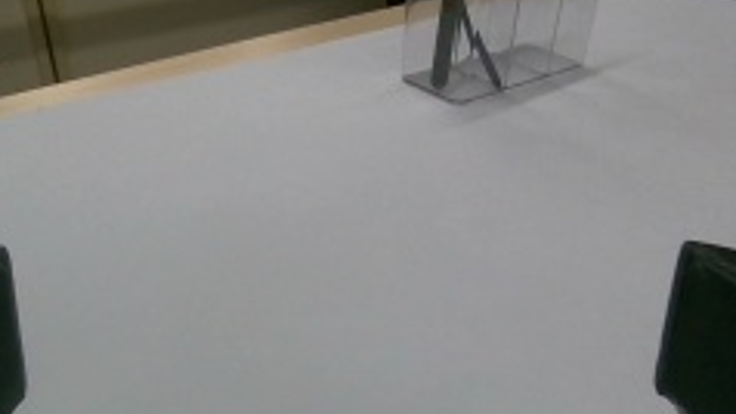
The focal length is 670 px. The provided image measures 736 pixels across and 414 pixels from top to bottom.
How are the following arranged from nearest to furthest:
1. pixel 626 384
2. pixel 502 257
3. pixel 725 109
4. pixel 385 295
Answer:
pixel 626 384 → pixel 385 295 → pixel 502 257 → pixel 725 109

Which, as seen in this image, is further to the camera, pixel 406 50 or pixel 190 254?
pixel 406 50

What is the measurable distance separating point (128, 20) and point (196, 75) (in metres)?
1.152

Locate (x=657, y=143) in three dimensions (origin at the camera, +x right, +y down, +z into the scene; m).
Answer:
(0.160, -0.035, 0.404)

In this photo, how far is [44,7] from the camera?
4.472 feet

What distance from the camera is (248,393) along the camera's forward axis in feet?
0.749

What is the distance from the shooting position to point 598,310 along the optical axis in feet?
0.914

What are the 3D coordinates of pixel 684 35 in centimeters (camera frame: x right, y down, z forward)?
(24.4, -13.4, 56.6)

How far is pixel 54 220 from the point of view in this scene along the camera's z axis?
312 mm

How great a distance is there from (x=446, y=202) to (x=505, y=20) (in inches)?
5.99

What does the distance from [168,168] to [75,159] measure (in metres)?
0.057

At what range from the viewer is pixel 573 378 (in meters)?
0.246

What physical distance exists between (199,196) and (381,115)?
13.9 centimetres

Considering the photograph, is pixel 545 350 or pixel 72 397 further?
pixel 545 350

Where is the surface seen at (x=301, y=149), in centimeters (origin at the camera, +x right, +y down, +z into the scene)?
(-3.9, -3.2, 38.3)

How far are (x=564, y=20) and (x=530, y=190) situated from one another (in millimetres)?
167

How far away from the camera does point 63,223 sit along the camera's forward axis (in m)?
0.310

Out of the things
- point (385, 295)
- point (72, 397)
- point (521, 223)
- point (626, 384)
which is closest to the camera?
point (72, 397)

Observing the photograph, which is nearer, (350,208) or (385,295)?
(385,295)

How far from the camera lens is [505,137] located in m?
0.407

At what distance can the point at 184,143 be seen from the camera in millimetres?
385

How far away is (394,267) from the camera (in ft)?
0.967

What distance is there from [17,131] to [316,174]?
0.193m
